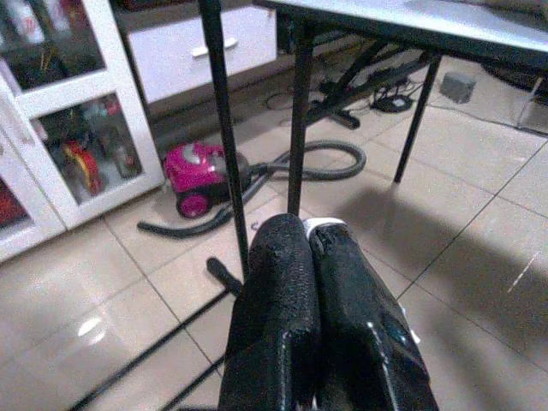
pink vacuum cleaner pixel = (193, 171)
